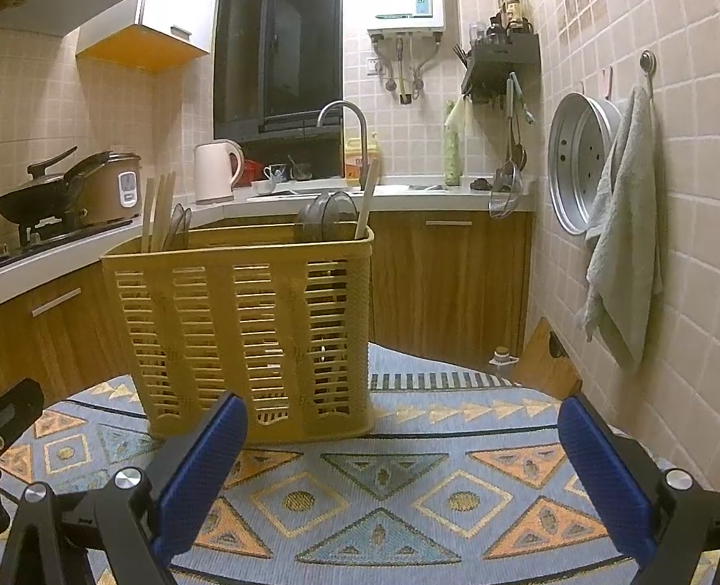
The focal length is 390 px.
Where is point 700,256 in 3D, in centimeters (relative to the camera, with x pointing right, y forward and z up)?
(39.7, 31.8, 4.5)

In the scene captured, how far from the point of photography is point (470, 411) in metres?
0.30

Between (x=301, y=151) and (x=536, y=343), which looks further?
(x=301, y=151)

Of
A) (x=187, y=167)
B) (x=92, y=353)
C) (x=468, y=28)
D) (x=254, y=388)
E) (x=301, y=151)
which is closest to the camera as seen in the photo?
(x=254, y=388)

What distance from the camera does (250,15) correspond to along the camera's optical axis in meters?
1.61

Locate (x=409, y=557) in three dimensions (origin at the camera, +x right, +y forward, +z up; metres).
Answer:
(0.023, 0.172, -0.144)

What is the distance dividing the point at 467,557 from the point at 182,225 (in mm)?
291

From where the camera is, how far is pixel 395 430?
28.2 cm

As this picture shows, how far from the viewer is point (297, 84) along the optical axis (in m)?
1.69

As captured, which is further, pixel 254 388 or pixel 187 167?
pixel 187 167

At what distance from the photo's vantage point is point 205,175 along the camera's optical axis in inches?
53.36

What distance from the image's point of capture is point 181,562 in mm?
161

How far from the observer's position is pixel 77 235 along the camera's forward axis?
0.79m

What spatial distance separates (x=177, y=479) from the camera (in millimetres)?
69

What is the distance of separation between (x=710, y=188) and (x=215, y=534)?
1.830 feet

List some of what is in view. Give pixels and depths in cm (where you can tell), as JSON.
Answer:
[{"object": "grey towel", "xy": [626, 256], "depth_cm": 42.0}, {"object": "metal steamer tray", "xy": [579, 172], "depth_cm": 67.0}, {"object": "pale stick-like handle", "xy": [366, 197]}]

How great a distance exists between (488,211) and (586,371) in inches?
22.48

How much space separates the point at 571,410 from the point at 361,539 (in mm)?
155
